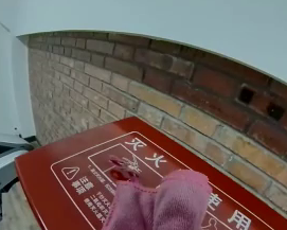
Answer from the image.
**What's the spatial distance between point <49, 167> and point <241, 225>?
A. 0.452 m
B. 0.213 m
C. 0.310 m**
B

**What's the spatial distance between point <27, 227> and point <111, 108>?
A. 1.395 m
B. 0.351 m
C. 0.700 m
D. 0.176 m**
A

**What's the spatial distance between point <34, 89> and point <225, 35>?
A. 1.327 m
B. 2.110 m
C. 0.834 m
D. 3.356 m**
B

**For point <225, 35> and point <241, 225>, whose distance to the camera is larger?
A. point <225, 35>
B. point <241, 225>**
A

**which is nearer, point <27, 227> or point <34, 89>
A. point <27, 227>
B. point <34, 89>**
A

